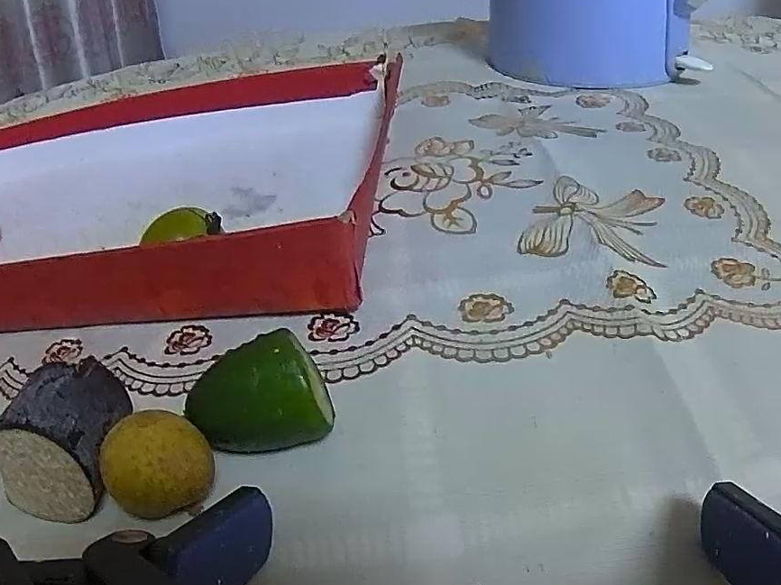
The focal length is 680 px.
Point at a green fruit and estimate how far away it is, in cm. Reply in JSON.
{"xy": [265, 397], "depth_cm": 16.1}
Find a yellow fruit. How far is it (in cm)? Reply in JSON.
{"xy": [155, 462], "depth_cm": 14.4}
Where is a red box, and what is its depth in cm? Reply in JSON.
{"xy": [300, 169], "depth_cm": 31.2}
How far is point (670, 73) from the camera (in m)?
0.439
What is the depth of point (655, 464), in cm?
16.7
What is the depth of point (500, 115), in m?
0.377
